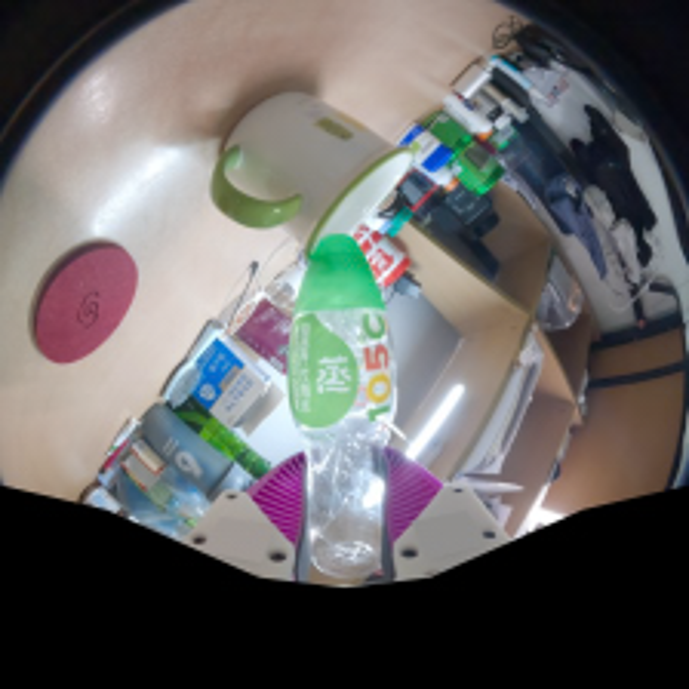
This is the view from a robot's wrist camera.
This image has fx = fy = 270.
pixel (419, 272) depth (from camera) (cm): 66.4
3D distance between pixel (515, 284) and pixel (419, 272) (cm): 31.1
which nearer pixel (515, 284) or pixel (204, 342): pixel (204, 342)
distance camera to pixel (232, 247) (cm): 25.4
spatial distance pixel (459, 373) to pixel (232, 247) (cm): 55.2
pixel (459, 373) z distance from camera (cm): 60.0
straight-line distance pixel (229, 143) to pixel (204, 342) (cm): 30.7
